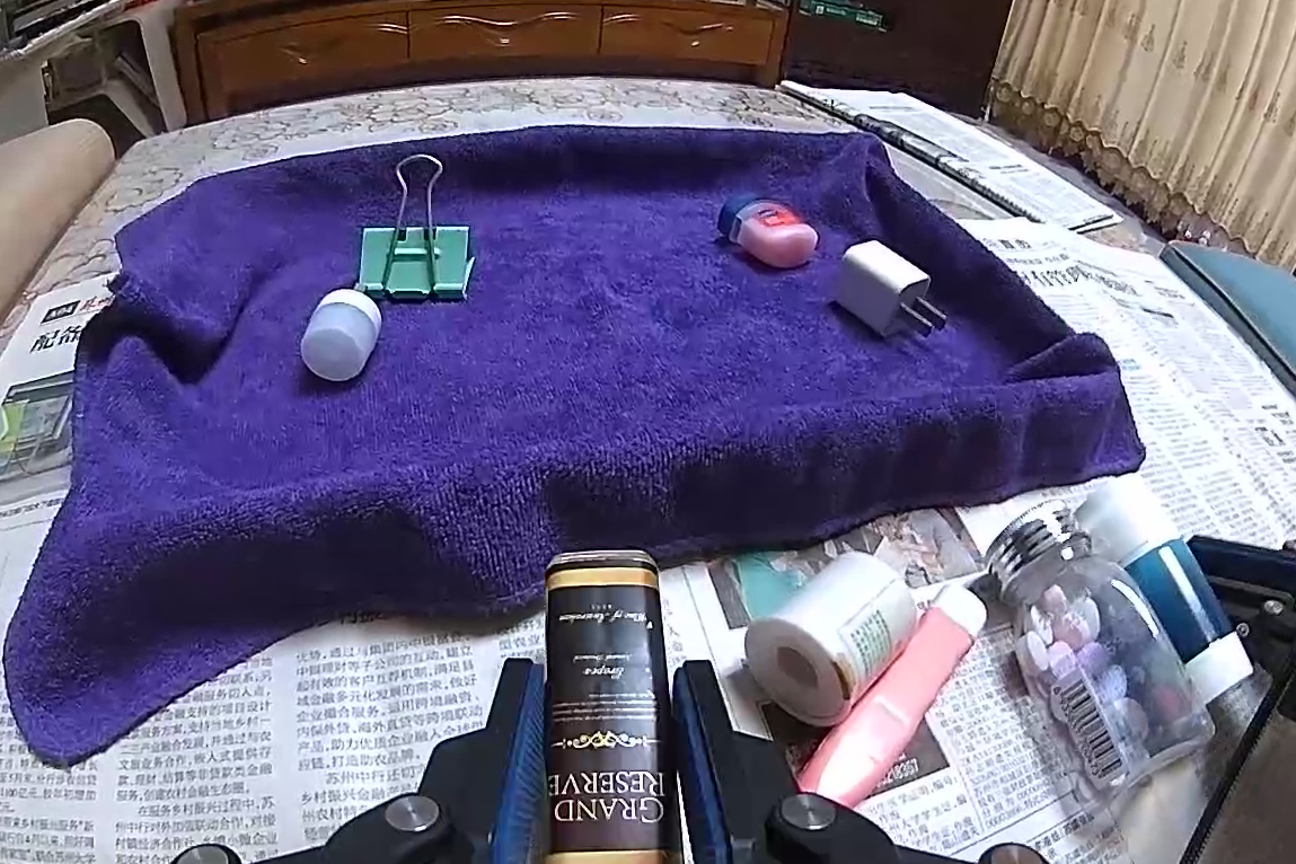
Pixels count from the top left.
> What distance is the white charger plug from the camera at?
Estimated at 0.24m.
> Okay, the pink tube versus the small white cap-like bottle: which one's closer to the camera?
The pink tube is closest.
> For my depth test, please say which of the green binder clip and the tape roll is the farther object.
The more distant is the green binder clip.
